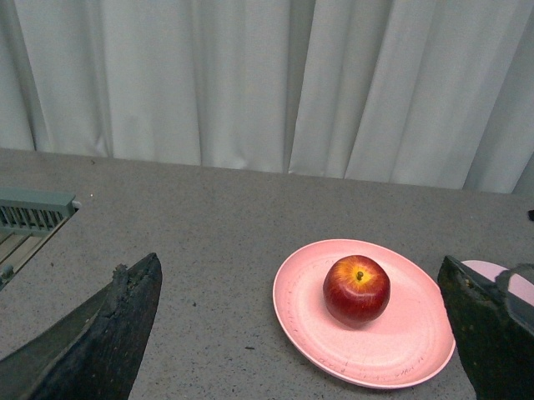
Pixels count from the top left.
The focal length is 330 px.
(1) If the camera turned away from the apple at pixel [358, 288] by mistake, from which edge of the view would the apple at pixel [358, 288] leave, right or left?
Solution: right
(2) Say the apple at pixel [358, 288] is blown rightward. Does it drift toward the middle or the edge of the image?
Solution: the edge
